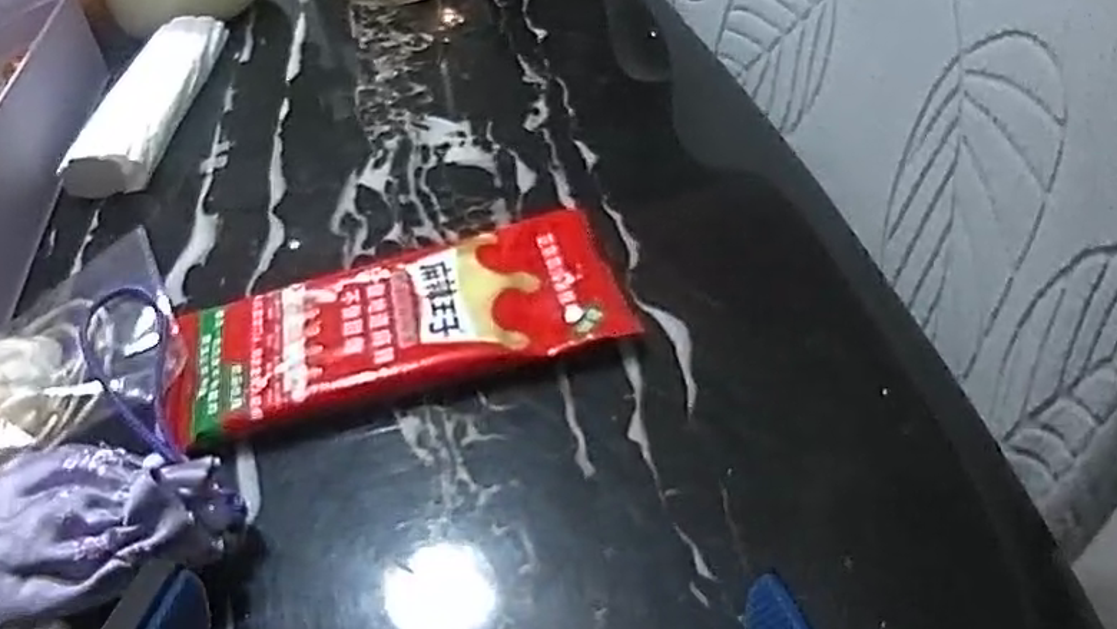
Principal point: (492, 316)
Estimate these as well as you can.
Identify the red snack packet and give its position relative to the camera as x, y, z in inches, using the axes x right, y up, z forward.
(0.6, 0.5, 9.6)
